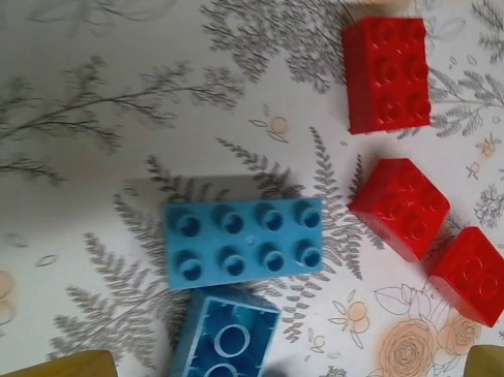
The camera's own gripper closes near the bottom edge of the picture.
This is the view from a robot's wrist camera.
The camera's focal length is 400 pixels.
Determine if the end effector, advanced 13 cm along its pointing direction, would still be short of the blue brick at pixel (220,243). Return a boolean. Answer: False
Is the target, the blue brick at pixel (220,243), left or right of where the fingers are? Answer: Left
